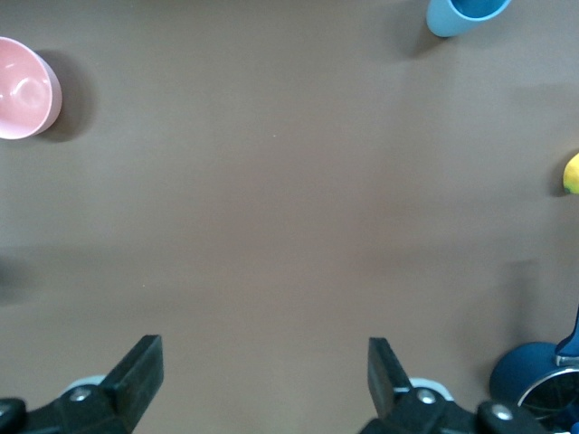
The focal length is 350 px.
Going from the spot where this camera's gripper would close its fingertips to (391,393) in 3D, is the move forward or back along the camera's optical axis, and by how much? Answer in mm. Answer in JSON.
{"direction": "back", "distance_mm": 49}

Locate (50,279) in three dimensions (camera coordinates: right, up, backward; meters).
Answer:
(-0.417, -0.106, -0.599)

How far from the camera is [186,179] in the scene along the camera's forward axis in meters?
0.55

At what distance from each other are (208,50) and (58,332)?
0.55m

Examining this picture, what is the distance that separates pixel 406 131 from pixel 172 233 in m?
0.40

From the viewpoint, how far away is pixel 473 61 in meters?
0.50

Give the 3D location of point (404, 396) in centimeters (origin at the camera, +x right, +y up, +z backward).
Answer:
(3.5, -5.5, -10.7)

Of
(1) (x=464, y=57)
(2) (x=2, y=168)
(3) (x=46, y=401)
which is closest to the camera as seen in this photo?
(1) (x=464, y=57)

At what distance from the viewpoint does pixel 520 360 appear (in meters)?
0.56

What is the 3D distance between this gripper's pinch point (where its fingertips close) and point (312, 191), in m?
0.40

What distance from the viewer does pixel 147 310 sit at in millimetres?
604

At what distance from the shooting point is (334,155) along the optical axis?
53.8cm

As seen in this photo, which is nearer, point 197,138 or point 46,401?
point 197,138

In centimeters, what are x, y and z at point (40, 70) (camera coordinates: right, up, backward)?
(-37.1, 21.9, -51.2)

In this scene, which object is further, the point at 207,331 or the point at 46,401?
the point at 46,401

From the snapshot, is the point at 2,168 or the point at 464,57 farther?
the point at 2,168

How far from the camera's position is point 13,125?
20.63 inches

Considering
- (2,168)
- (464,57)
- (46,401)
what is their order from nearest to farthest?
(464,57)
(2,168)
(46,401)

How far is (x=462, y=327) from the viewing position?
0.59 m

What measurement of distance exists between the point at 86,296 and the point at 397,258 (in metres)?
0.53

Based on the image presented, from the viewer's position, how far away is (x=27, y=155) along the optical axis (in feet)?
1.82

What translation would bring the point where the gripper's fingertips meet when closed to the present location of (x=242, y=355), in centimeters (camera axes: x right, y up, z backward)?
(-7.5, -18.2, -45.1)

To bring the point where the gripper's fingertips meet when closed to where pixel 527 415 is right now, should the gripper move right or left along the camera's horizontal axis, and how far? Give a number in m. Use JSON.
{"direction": "right", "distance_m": 0.076}

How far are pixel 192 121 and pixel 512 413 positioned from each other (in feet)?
1.74

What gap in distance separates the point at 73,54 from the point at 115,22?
0.08 meters

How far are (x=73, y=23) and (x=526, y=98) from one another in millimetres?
677

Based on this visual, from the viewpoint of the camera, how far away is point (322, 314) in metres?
0.59
